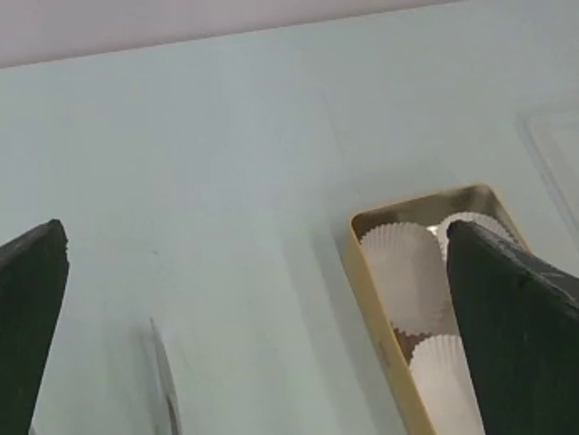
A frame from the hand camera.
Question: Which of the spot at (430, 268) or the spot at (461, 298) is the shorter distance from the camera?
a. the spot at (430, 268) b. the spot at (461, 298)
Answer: b

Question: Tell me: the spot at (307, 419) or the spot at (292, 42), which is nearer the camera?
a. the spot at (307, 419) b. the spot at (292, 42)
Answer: a

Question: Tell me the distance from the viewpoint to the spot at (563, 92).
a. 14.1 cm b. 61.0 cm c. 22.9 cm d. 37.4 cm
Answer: b

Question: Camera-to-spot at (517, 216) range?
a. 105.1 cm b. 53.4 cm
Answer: b

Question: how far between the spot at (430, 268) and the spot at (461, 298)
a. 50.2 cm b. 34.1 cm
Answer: b

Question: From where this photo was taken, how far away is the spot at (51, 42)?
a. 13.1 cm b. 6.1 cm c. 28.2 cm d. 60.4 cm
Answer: d

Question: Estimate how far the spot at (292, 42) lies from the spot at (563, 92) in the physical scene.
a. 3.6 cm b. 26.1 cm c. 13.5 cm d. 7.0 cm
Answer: b

